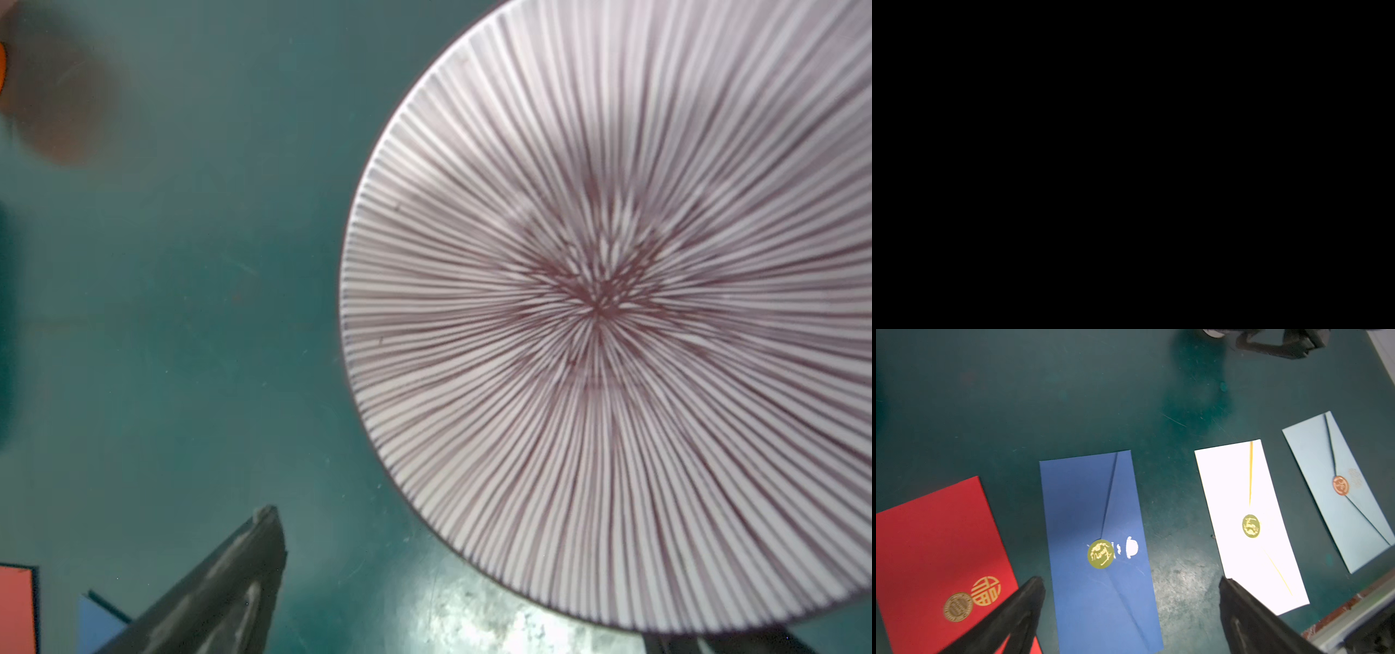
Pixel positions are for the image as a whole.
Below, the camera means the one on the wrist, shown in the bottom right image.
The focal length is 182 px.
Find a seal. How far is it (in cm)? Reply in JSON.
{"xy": [1101, 554], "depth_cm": 20.8}
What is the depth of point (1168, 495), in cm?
23.5
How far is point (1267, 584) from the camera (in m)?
0.240
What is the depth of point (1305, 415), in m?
0.300
